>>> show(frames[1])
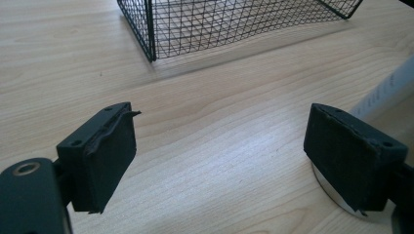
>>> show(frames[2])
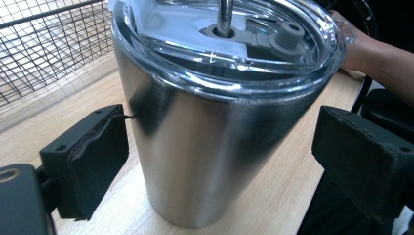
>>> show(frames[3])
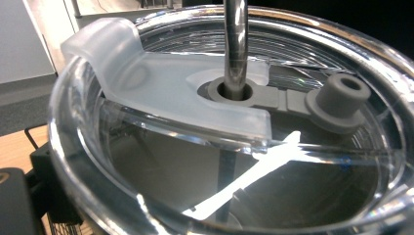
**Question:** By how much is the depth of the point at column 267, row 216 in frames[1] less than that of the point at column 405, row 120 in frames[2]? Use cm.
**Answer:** 14.3 centimeters

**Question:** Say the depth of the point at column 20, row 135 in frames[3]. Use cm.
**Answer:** 40.8 centimeters

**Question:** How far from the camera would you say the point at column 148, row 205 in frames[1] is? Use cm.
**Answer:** 17.8 centimeters

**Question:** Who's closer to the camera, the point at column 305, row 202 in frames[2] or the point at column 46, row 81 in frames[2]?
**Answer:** the point at column 305, row 202 in frames[2]

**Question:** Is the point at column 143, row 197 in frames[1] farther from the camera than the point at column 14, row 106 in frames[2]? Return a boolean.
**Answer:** false

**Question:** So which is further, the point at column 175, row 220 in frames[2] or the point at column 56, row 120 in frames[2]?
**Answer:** the point at column 56, row 120 in frames[2]

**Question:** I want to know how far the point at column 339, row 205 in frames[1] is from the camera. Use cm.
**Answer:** 19.1 centimeters

